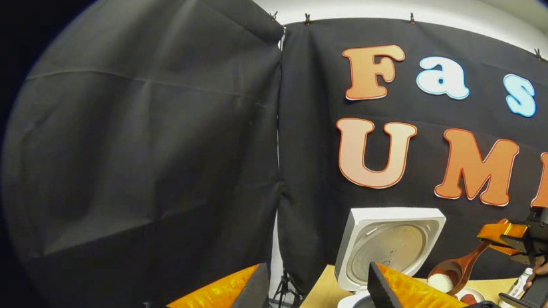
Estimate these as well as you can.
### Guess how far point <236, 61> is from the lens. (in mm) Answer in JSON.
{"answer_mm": 749}

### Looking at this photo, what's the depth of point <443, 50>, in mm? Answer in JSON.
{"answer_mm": 593}

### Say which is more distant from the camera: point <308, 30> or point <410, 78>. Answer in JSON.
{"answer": "point <308, 30>"}

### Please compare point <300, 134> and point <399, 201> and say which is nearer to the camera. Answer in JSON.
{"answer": "point <399, 201>"}

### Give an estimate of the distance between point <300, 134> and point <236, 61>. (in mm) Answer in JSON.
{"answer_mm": 454}

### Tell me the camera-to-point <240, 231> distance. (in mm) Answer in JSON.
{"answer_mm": 762}

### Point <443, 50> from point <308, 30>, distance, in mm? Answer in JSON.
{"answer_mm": 666}

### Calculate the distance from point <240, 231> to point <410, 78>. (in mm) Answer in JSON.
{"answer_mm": 966}

